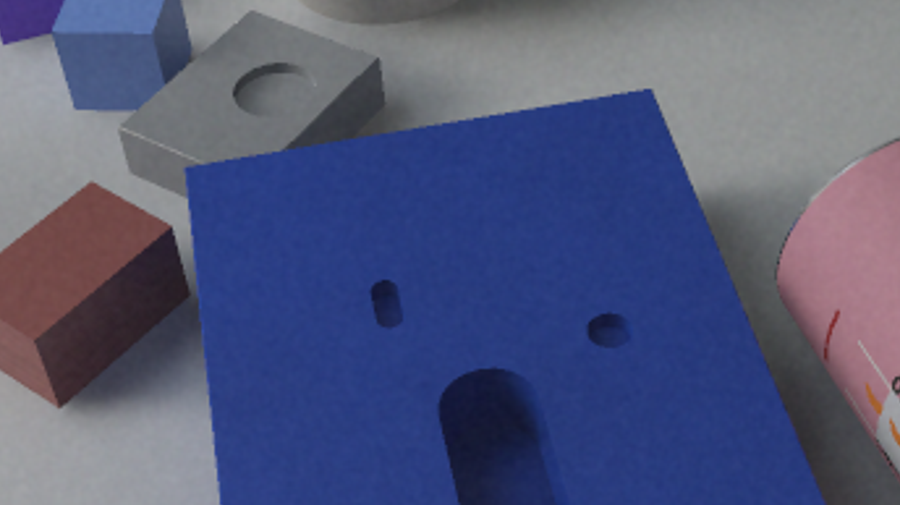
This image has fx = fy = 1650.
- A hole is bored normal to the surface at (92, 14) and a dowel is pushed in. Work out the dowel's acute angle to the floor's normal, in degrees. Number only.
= 0
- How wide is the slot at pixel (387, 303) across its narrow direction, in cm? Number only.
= 0.7
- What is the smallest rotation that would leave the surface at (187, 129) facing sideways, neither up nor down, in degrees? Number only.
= 90
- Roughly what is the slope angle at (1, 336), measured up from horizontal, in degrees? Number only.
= 89
